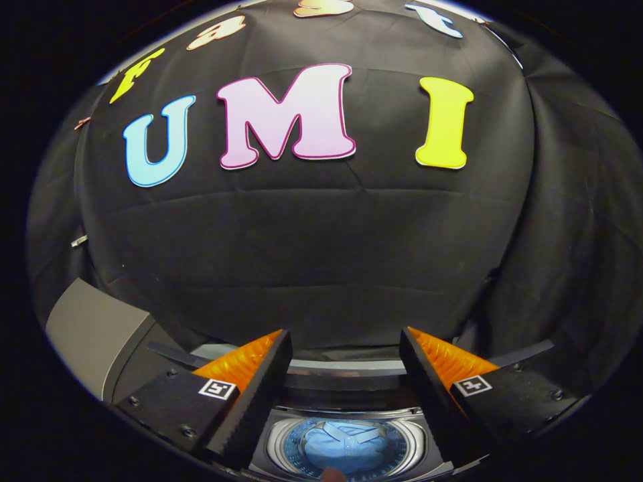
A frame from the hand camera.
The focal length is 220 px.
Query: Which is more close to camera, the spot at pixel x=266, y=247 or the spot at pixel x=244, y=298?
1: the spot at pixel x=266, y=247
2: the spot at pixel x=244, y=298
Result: 1
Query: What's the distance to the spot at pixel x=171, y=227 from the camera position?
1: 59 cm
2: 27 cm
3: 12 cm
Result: 1
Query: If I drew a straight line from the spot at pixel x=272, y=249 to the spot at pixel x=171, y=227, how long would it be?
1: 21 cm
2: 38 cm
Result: 2
